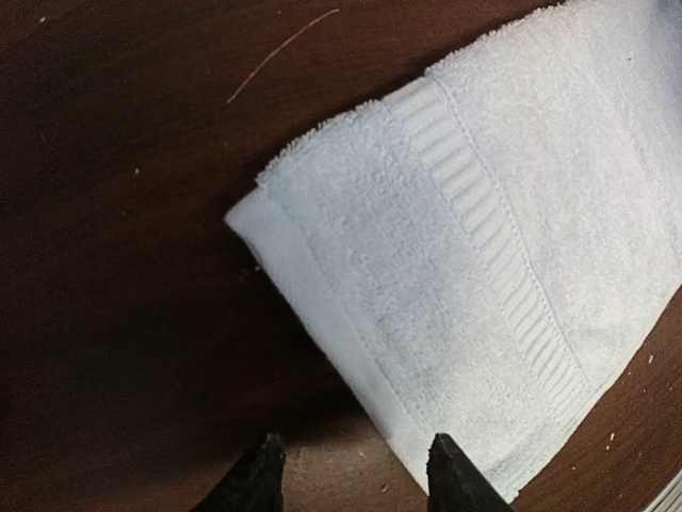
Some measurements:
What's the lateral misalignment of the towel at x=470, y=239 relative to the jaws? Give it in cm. right by 3.8 cm
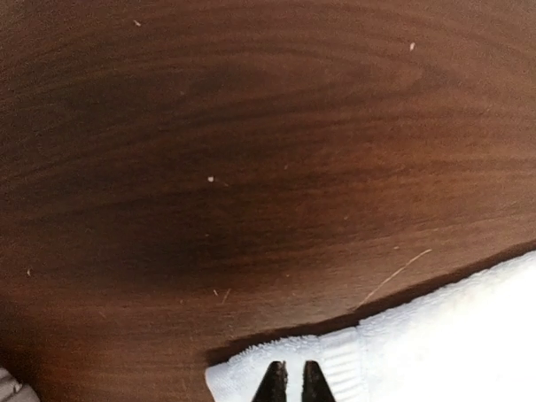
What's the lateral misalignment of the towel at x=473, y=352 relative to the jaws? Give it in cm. right by 11.5 cm
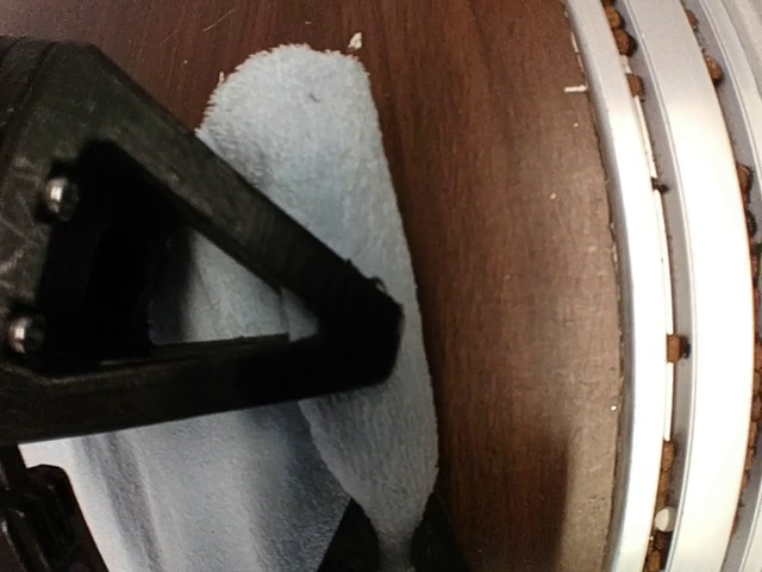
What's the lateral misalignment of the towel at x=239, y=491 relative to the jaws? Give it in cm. left by 5.0 cm
